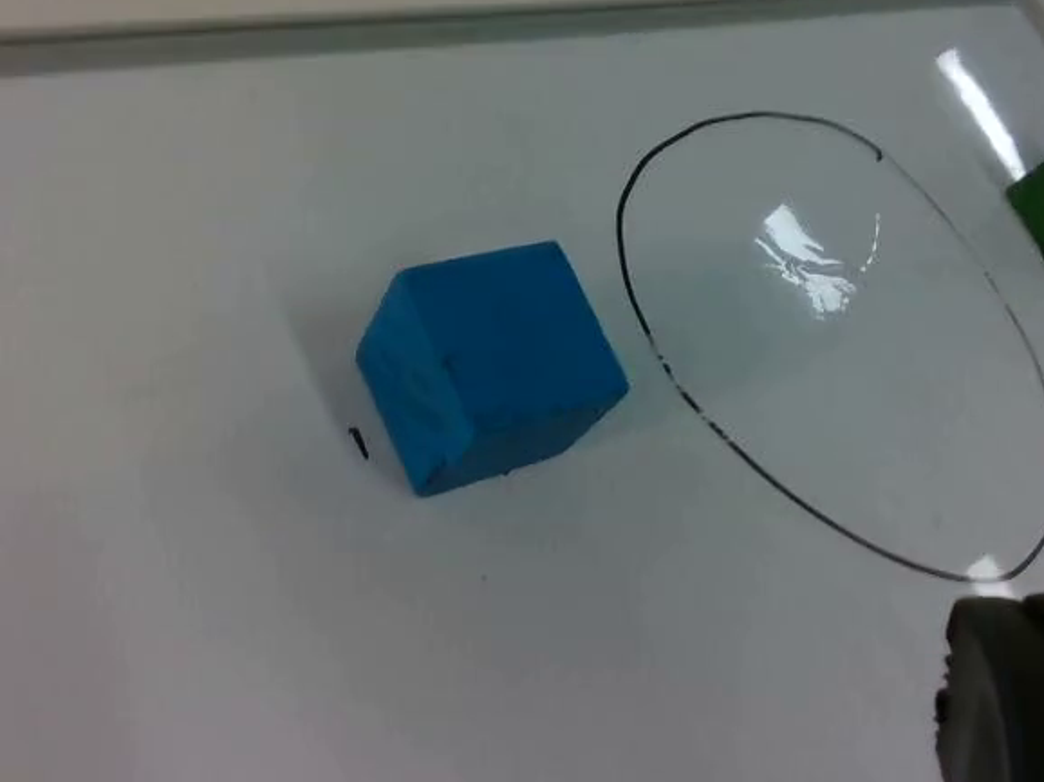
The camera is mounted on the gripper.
[request] Judging by the image, how wide do you think the blue cube is (centimetres)? Use a full sentence.
[reply] The breadth of the blue cube is about 6.8 cm.
